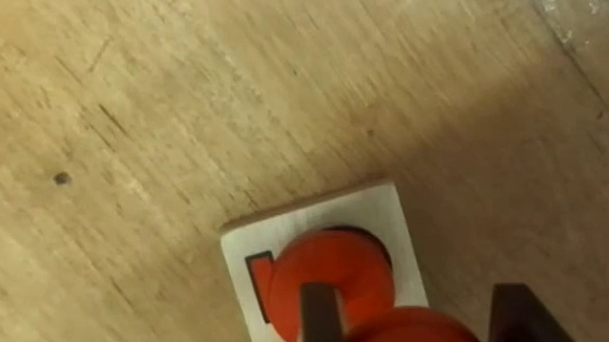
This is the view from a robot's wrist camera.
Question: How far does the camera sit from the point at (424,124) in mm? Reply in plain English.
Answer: Seen from the camera, the point at (424,124) lies at a depth of 231 mm.

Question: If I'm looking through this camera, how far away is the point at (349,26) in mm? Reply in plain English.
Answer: The camera sees the point at (349,26) at a depth of 227 mm.

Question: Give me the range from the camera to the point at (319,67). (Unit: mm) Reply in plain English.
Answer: In this image, the depth of the point at (319,67) is roughly 228 mm.

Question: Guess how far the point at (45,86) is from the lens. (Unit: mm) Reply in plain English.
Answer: The distance between the lens and the point at (45,86) is 227 mm.

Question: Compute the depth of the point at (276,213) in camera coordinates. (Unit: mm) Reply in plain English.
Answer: The point at (276,213) has a depth from the camera of 228 mm.

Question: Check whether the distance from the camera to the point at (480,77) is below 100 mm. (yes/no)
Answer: no

